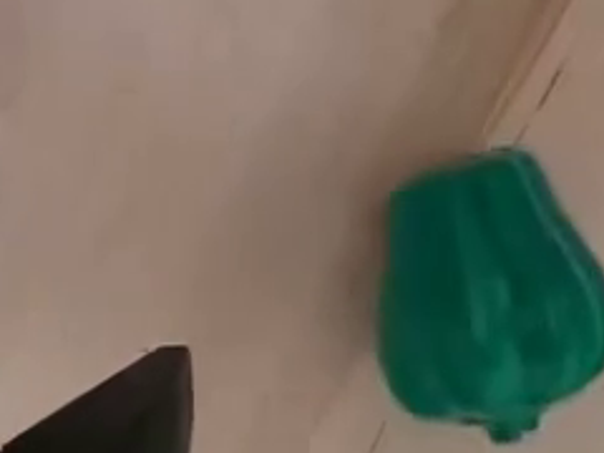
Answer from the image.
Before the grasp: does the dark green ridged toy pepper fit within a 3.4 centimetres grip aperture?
No
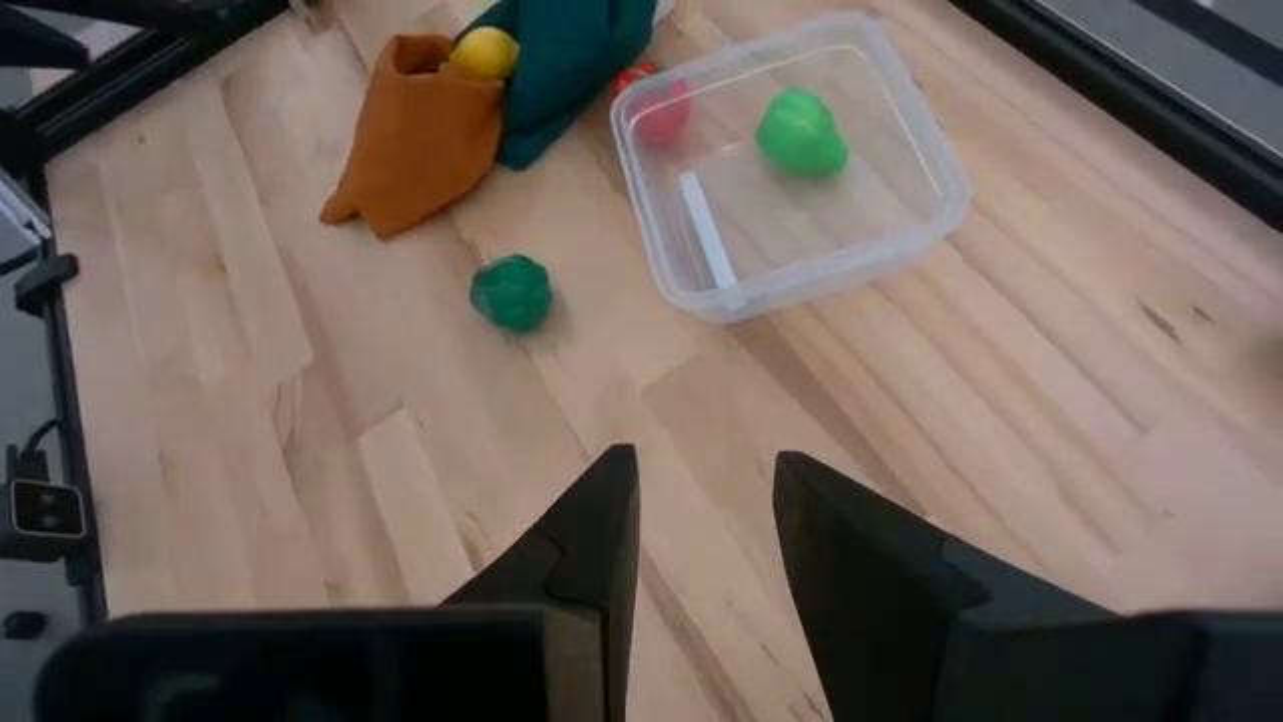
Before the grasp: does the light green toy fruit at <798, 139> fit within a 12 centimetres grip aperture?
Yes
